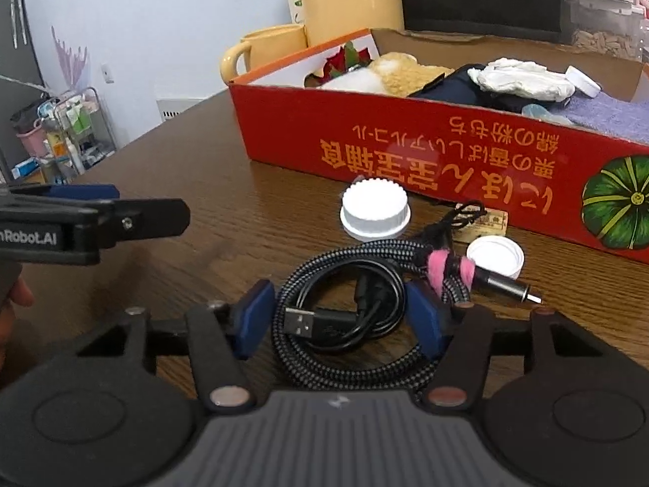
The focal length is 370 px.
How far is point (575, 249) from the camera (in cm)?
17.9
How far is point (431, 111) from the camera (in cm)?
19.1
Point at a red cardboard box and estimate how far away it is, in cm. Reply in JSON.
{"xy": [620, 197], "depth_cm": 15.1}
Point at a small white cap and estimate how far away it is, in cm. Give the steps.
Location: (374, 210)
Edge pixels: (340, 213), (408, 205)
Size in the image = sqrt((408 - 340)^2 + (213 - 205)^2) = 68 px
Physical size ≈ 3.9 cm
Distance = focal length * physical size / size in the image = 370 * 3.9 / 68 = 21.2 cm
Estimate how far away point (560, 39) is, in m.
0.426
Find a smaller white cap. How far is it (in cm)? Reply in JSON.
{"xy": [576, 78], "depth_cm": 22.1}
